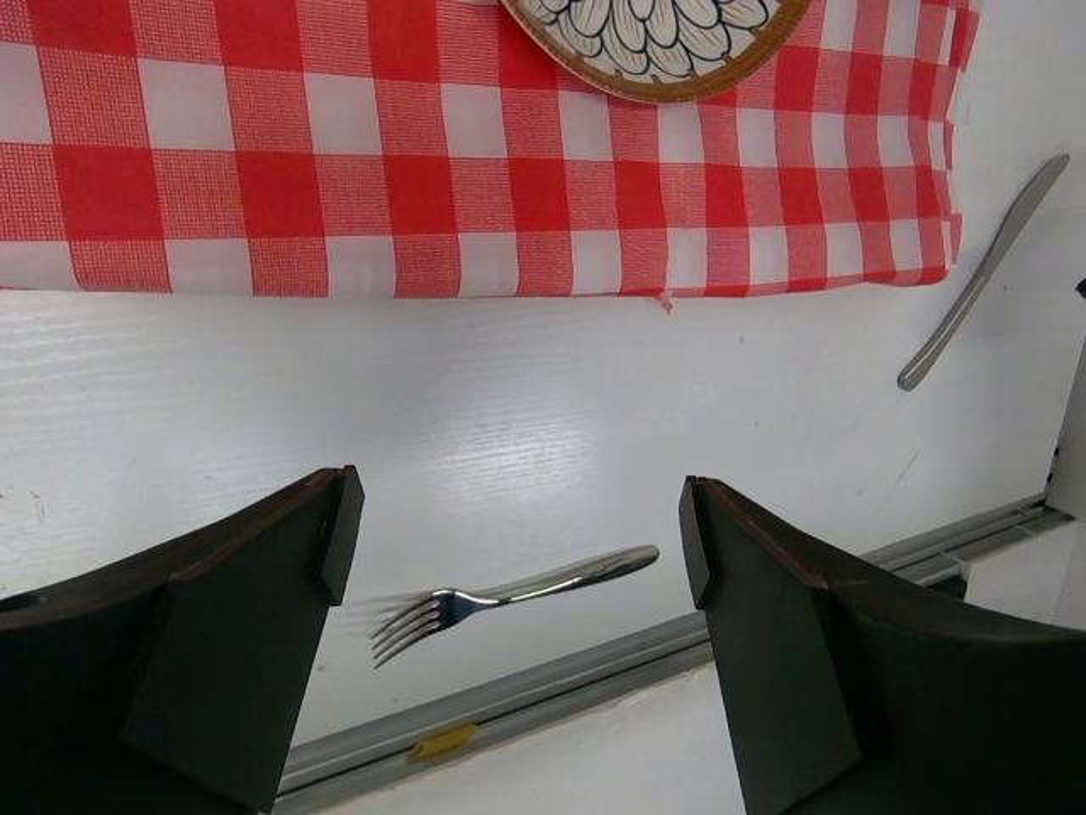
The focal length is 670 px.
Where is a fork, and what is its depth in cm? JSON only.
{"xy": [438, 610], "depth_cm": 37.5}
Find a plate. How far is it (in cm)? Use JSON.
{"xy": [638, 50], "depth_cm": 31.2}
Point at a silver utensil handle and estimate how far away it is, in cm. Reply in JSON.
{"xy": [608, 567], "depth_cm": 42.2}
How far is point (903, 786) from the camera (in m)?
0.067
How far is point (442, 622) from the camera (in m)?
0.378
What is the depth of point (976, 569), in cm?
62.9
